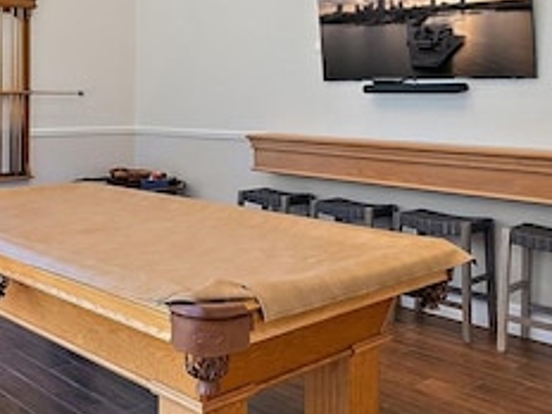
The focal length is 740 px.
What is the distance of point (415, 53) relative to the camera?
456 cm

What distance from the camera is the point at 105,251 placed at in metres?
2.38

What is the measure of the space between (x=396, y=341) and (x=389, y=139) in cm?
126

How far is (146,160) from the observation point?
6403 mm

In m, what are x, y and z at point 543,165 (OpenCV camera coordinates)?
(1.31, -0.24, 3.99)

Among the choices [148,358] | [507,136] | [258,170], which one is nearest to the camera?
[148,358]

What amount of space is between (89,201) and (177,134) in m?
2.76

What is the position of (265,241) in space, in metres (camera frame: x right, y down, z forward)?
(-0.05, 0.11, 2.66)

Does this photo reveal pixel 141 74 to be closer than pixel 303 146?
No

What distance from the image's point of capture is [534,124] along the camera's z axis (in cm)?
425

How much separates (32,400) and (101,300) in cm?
121

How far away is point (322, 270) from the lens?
2207mm

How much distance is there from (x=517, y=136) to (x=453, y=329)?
44.6 inches

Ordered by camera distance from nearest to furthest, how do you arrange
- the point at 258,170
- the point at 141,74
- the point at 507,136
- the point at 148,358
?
the point at 148,358
the point at 507,136
the point at 258,170
the point at 141,74

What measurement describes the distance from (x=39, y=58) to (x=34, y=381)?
3183 mm

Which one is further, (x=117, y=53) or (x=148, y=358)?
(x=117, y=53)

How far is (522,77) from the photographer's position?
4.22 m

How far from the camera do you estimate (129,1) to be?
6.23 m

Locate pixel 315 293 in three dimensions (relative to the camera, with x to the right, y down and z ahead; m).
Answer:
(0.09, 0.22, 2.10)

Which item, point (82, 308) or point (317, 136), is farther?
point (317, 136)

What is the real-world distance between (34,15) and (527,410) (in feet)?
14.1

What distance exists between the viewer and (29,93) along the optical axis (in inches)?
219

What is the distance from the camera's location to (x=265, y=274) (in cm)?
218
